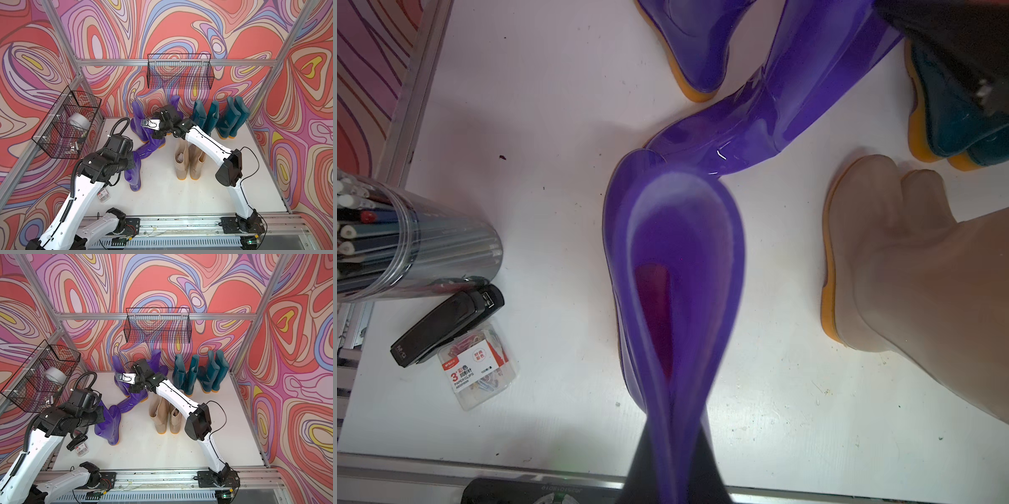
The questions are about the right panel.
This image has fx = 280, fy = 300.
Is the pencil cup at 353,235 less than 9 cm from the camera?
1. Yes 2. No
2.

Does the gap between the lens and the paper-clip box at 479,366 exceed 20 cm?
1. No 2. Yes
2.

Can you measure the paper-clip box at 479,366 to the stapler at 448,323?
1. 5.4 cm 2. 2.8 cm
1.

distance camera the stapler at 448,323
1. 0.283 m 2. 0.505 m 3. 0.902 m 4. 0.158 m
1.

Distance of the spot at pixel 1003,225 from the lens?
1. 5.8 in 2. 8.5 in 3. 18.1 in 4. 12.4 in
2.

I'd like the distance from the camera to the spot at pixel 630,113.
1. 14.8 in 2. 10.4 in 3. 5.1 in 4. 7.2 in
1.

